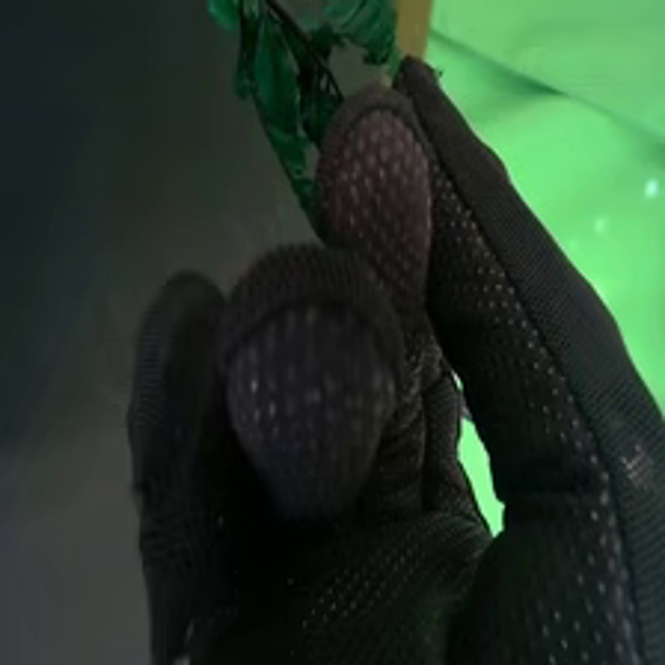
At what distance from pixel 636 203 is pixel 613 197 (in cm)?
6.0

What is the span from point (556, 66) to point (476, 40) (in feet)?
0.793

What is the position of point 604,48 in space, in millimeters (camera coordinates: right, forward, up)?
(786, 974, 463)

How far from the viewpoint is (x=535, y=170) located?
106.8 cm

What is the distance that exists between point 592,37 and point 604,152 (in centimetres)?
19.5

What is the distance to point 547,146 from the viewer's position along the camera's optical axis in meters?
1.047

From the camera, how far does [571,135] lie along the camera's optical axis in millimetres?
1025

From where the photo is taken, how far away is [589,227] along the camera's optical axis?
3.429 ft

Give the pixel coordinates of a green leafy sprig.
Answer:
(277, 96)

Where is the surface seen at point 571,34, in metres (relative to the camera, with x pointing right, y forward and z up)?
(0.710, 1.001, 0.501)

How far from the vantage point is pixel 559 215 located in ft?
3.512

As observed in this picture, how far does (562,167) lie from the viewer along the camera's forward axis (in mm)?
1044

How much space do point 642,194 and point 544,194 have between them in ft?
0.863

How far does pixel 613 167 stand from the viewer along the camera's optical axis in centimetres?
100.6

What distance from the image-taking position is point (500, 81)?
3.564 feet
